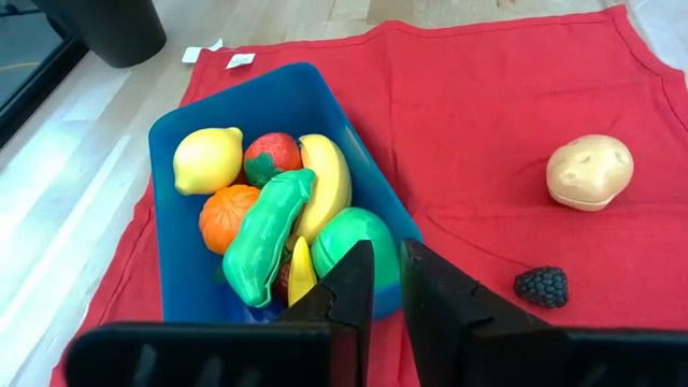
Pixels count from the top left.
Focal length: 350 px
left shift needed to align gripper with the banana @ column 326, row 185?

Yep.

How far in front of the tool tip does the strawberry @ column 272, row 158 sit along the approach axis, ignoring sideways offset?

14.1cm.

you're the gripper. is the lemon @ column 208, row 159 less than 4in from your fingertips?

Nope.

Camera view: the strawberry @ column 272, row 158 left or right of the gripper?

Left.

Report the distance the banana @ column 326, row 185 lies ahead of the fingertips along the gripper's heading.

12.3cm.

